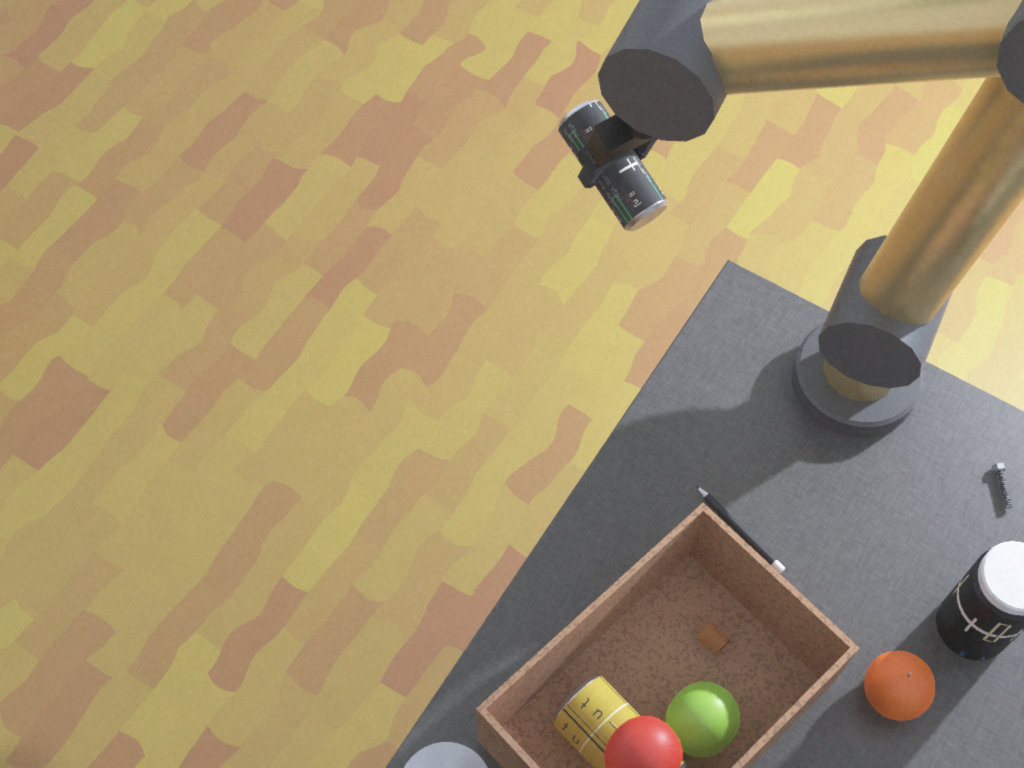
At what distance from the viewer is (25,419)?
2307mm

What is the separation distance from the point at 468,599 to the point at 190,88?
3.854ft

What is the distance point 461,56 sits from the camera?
269.2 centimetres

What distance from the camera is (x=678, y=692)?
137.0 centimetres

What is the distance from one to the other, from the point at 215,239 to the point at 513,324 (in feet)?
1.867

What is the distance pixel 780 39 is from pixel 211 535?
1.418 metres

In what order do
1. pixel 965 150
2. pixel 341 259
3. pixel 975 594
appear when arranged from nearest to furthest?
pixel 965 150
pixel 975 594
pixel 341 259

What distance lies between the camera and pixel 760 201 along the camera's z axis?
99.58 inches

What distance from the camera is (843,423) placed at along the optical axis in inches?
58.43

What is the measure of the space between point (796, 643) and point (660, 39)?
2.024 feet

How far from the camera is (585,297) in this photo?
2.428m

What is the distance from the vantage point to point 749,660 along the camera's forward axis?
4.547 feet

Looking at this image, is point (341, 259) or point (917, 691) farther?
point (341, 259)

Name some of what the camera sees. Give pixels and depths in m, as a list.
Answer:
- pen (742, 531): 1.447 m
- bolt (1002, 483): 1.474 m

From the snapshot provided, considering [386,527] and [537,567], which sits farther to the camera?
[386,527]

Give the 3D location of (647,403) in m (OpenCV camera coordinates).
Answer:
(0.151, 0.022, 1.528)

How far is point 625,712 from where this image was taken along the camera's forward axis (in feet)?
4.264

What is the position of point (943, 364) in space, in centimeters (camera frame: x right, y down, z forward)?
(74.6, -3.4, 236.7)
